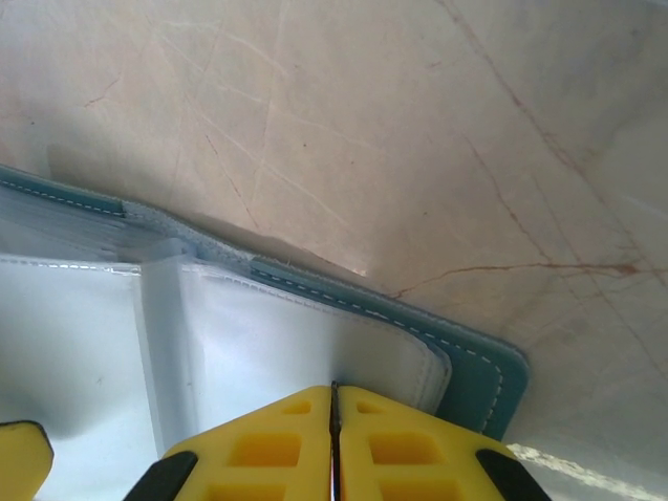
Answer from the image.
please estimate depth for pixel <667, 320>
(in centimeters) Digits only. 5.9
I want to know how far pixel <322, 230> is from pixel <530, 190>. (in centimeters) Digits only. 3.8
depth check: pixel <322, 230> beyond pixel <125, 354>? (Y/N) N
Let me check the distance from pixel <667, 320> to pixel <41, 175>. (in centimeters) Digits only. 15.7
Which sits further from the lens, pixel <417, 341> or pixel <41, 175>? pixel <41, 175>
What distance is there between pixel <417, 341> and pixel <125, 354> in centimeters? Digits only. 7.4
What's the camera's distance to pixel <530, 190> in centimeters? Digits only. 6.1
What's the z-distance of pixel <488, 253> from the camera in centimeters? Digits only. 6.8
